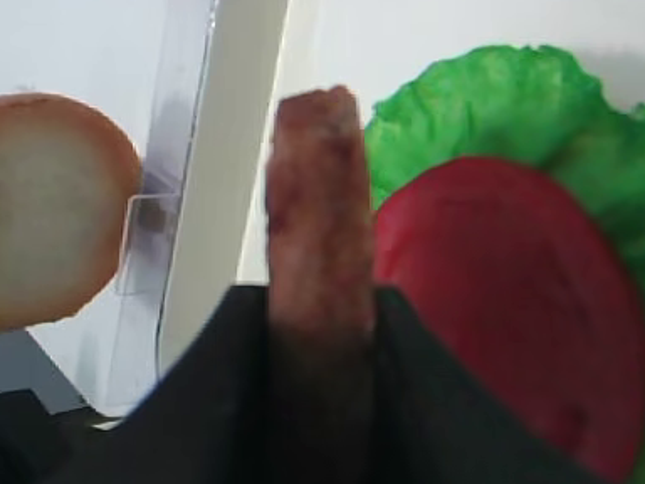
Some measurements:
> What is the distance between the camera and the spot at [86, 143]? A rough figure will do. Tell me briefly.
The spot at [86, 143] lies at roughly 0.32 metres from the camera.
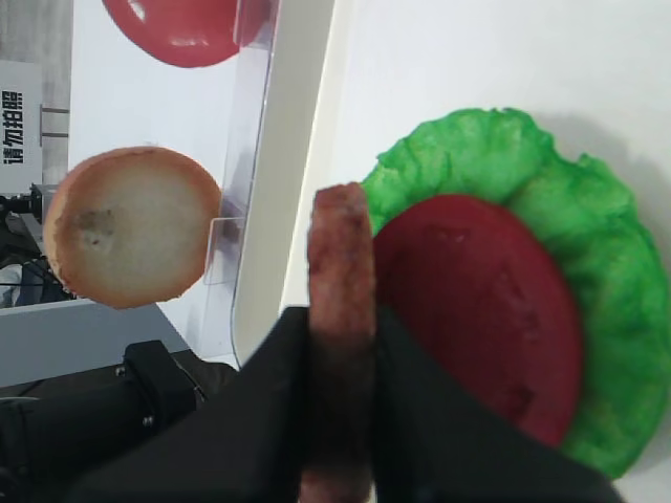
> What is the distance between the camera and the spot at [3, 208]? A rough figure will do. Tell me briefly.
The spot at [3, 208] lies at roughly 1.25 metres from the camera.
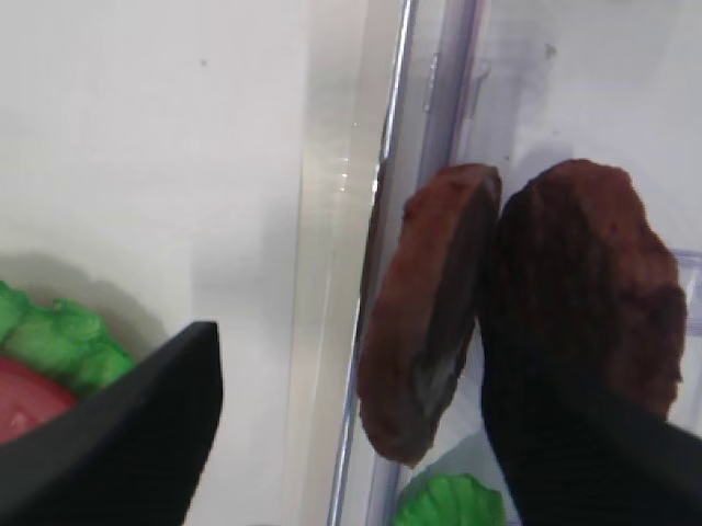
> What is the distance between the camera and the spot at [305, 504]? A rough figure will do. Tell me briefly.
The spot at [305, 504] lies at roughly 0.22 metres from the camera.
